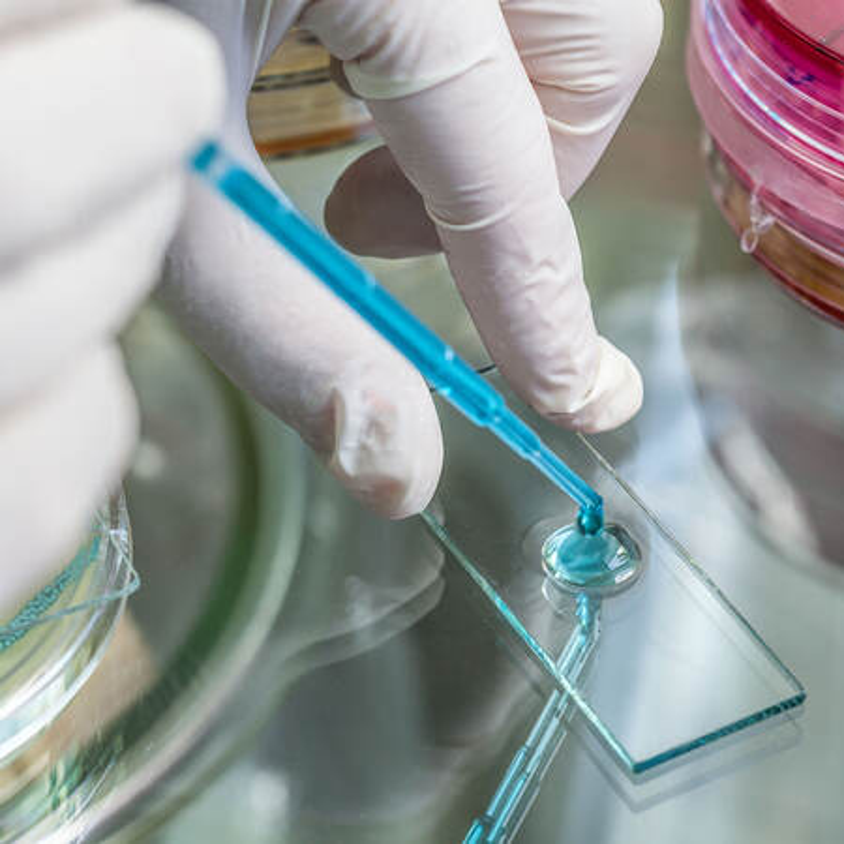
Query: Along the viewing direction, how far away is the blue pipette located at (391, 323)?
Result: It's roughly 32 centimetres from the lens.
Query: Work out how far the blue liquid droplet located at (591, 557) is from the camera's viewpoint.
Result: Roughly 38 centimetres from the viewpoint.
